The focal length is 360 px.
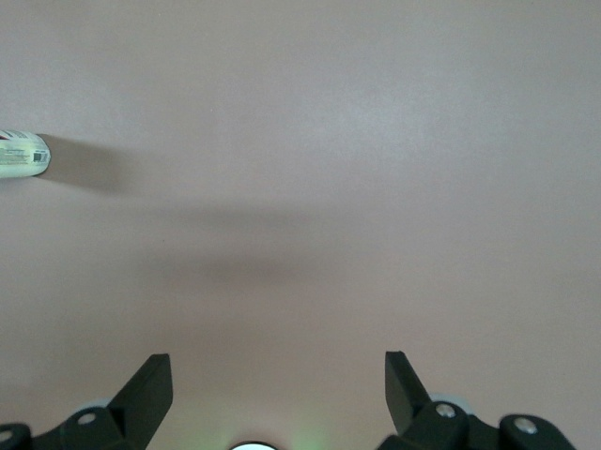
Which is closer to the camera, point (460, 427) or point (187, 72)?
point (460, 427)

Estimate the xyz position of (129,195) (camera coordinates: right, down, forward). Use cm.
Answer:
(-29.5, -5.3, 61.4)

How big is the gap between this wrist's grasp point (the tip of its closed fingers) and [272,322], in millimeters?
500

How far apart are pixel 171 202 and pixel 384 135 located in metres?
0.371

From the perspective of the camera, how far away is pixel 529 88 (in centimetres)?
56.1

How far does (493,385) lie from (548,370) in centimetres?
10.0

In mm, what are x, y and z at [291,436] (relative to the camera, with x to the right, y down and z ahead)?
(-21, 403, 691)

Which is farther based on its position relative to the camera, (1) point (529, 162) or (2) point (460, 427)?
(1) point (529, 162)

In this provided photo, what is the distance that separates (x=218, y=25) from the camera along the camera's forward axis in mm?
560

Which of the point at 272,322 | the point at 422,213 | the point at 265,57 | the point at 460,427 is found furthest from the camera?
the point at 272,322

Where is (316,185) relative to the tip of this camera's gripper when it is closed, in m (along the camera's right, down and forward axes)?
(0.034, -0.128, 0.437)

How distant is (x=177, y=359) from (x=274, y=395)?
0.191 meters

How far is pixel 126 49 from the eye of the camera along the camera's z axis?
0.570 m

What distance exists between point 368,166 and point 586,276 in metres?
0.418

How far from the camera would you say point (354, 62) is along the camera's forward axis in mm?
563

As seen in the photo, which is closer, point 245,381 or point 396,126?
point 396,126

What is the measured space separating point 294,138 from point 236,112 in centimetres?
10.2

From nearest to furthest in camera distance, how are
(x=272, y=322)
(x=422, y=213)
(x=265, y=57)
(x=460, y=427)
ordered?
(x=460, y=427)
(x=265, y=57)
(x=422, y=213)
(x=272, y=322)

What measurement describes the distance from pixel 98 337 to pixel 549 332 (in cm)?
81.4

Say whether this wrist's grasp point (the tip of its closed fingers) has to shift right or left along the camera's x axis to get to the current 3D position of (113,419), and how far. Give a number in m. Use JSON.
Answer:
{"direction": "left", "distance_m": 0.046}

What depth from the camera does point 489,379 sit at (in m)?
0.654

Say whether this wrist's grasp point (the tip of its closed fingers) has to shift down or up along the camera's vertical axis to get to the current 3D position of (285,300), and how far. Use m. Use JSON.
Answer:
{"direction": "down", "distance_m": 0.071}

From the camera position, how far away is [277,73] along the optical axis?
22.44 inches

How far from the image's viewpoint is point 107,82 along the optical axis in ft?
1.905

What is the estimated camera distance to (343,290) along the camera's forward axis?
0.633m

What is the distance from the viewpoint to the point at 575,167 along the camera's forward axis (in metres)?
0.580

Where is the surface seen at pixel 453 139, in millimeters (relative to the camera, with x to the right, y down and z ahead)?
(241, -140, 579)
